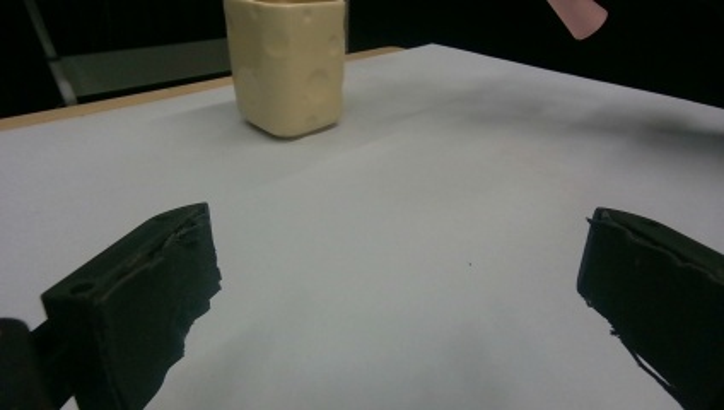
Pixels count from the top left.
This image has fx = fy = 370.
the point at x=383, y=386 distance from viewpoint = 15.4 centimeters
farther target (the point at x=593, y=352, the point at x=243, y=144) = the point at x=243, y=144
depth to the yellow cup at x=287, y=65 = 30.0 centimeters
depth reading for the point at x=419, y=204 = 26.6 centimeters
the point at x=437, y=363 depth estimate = 16.4 centimeters
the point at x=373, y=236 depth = 23.5 centimeters
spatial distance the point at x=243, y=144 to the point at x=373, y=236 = 16.8 centimeters
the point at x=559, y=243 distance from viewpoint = 23.8 centimeters
